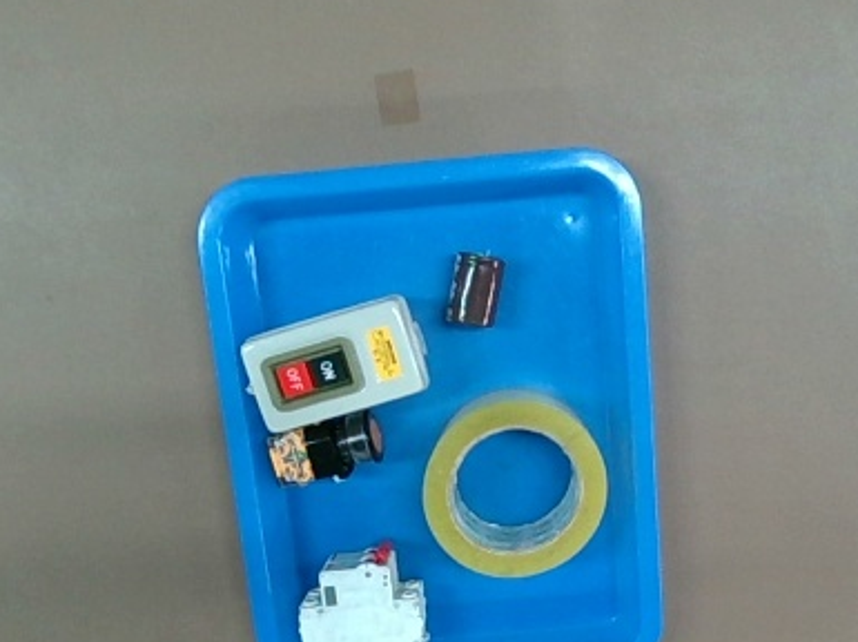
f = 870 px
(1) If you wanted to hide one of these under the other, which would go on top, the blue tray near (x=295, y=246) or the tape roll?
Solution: the blue tray
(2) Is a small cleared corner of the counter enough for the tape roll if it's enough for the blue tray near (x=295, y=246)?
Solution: yes
